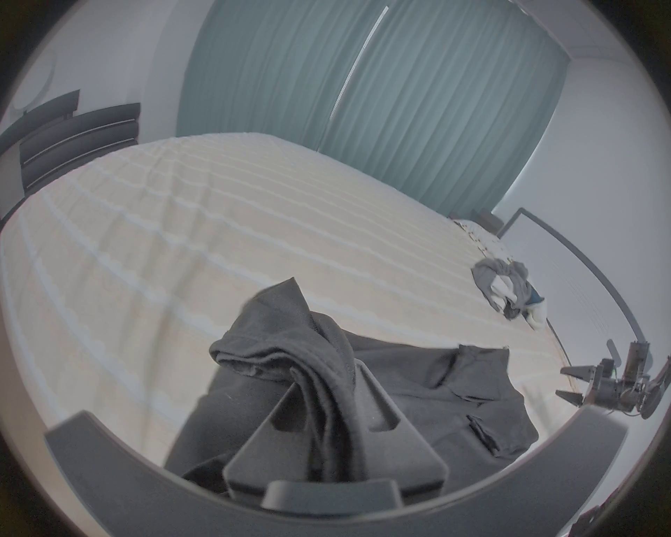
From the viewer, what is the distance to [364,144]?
127.3 centimetres

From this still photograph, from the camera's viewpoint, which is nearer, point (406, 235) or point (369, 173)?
point (406, 235)

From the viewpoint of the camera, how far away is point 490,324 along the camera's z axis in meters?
0.34

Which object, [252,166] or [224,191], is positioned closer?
[224,191]

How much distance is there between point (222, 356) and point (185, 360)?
0.04 m

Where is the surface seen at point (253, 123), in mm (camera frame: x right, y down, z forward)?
(-708, -1272, 1240)

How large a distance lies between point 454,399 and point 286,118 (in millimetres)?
1819

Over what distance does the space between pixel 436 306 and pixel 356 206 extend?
34.9 centimetres

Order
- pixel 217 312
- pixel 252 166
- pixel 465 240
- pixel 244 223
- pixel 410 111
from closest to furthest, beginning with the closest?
1. pixel 217 312
2. pixel 244 223
3. pixel 252 166
4. pixel 465 240
5. pixel 410 111

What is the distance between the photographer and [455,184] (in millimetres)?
1330

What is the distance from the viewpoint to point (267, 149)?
688mm

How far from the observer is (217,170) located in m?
0.36

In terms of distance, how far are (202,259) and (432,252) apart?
548 millimetres

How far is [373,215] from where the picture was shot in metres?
0.51

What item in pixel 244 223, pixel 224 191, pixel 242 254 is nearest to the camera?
pixel 242 254

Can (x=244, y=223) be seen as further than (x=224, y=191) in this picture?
No

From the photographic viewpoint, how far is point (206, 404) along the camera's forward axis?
0.09 meters

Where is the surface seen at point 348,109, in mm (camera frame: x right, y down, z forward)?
(108, -1228, 1120)

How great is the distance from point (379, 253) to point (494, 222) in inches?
65.22

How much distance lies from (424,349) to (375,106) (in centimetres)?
161.6

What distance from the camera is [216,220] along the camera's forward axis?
0.24 meters

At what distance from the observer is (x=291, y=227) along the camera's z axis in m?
0.30

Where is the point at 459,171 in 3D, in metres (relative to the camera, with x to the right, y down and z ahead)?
(1.068, -0.836, 1.254)
